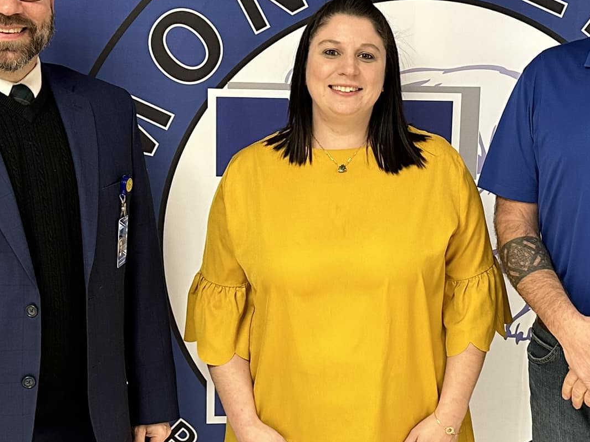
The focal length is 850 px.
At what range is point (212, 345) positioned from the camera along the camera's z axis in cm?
173

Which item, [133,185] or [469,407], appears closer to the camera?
[133,185]

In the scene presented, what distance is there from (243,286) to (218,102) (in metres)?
0.61

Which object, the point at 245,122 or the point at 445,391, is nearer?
the point at 445,391

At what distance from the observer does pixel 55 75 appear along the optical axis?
1747 mm

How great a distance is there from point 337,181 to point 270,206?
0.14 metres

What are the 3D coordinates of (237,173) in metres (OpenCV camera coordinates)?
(-0.12, -0.09, 1.72)

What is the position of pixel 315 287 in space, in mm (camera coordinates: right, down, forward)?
(39, 126, 1624)

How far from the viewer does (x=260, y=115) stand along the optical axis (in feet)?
7.17

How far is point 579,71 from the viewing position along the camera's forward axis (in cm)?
167

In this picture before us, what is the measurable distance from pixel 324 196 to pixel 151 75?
2.44 ft

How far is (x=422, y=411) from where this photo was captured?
1705mm

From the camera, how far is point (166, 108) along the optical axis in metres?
2.19

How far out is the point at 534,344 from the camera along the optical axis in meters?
1.74

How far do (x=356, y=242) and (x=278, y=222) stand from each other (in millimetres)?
155

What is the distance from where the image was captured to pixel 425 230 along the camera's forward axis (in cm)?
163

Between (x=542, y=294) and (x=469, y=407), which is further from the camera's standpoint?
(x=469, y=407)

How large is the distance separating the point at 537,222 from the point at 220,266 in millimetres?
659

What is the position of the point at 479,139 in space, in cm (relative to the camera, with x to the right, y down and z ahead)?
(48, -21, 221)

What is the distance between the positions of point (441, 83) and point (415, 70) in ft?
0.25

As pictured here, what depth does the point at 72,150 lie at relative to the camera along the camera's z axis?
1649mm
